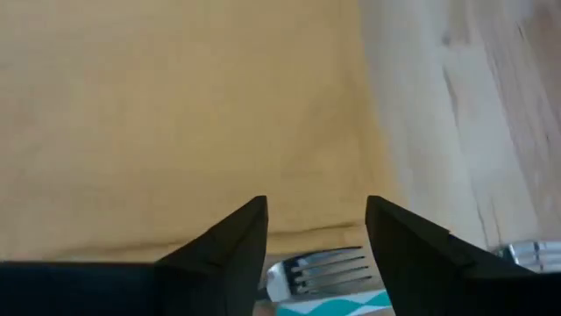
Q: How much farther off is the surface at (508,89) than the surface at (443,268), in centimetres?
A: 18 centimetres
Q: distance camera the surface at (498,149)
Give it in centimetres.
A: 23 centimetres
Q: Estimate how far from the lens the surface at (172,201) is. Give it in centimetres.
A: 19 centimetres
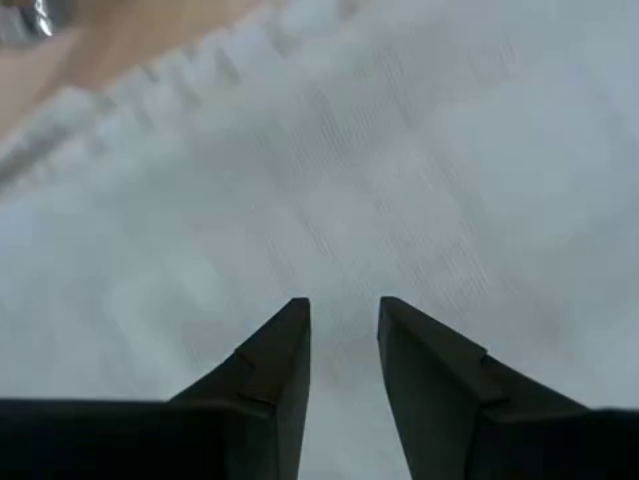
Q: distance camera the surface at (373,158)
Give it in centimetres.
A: 17 centimetres
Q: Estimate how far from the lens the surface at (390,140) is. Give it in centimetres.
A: 17 centimetres
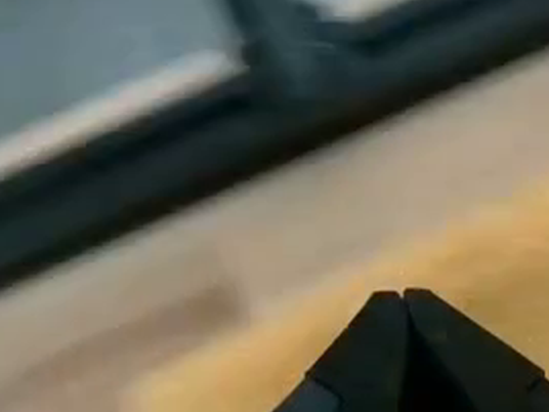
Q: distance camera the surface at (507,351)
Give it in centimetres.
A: 8 centimetres
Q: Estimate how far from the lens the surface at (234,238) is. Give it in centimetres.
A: 16 centimetres
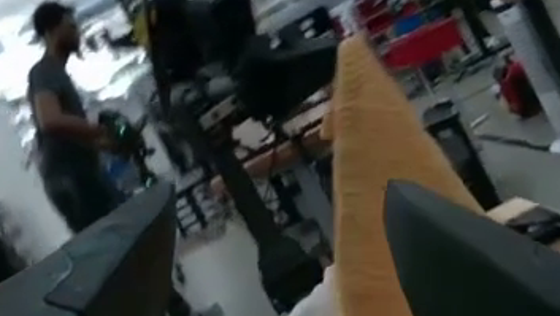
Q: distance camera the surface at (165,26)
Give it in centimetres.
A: 46 centimetres
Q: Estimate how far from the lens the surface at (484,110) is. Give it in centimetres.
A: 452 centimetres
